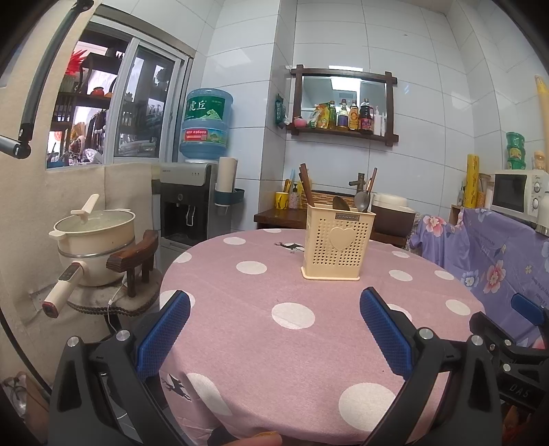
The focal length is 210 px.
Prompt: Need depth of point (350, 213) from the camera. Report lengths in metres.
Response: 0.400 m.

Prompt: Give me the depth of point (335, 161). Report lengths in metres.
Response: 1.341 m.

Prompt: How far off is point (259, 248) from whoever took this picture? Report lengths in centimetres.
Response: 60.2 cm.

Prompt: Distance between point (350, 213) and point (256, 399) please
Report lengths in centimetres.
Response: 35.8 cm.

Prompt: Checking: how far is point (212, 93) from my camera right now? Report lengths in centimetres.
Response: 86.1 cm.

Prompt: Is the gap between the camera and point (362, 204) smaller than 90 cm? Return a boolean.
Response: True

